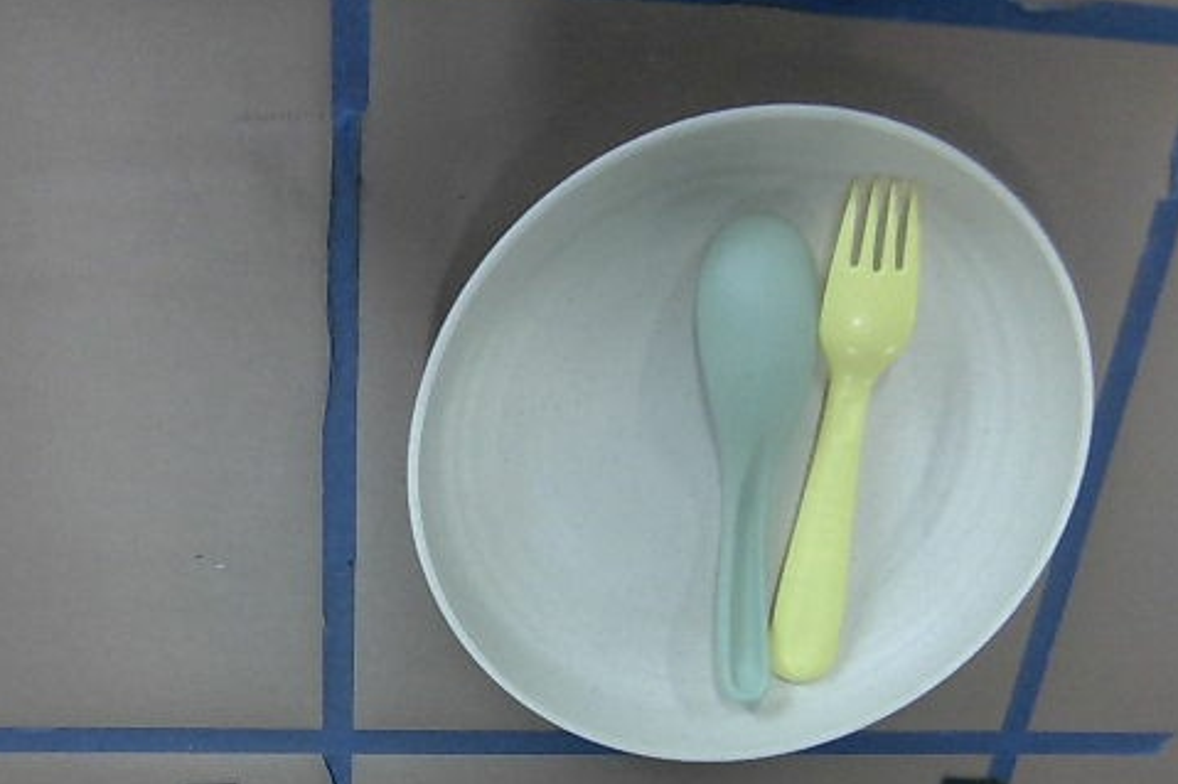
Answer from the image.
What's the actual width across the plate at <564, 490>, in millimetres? Approx. 196 millimetres
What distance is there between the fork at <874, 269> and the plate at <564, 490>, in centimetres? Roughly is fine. Approx. 11 centimetres
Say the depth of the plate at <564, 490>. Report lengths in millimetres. Approx. 353 millimetres
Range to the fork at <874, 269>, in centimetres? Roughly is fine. Approx. 31 centimetres
